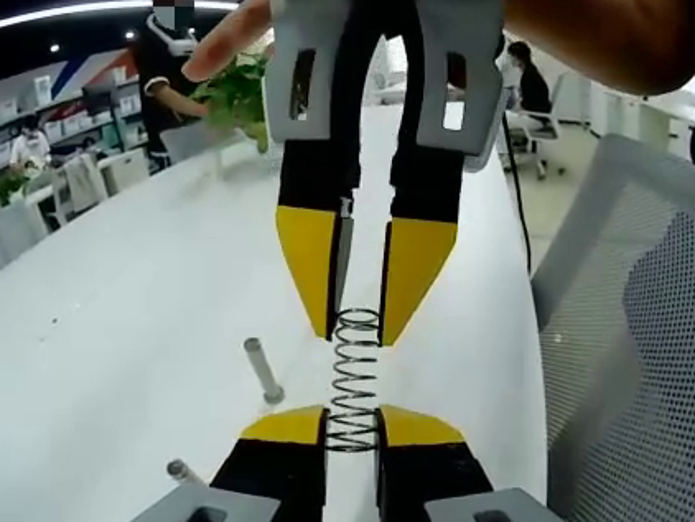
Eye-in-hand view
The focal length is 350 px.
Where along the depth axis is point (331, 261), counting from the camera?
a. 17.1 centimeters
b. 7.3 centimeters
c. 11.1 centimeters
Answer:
c
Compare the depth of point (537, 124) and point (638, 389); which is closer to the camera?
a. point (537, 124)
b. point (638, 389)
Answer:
b
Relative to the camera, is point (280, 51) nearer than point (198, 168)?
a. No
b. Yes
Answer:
b
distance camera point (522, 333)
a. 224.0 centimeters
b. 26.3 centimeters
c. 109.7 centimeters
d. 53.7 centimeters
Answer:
b
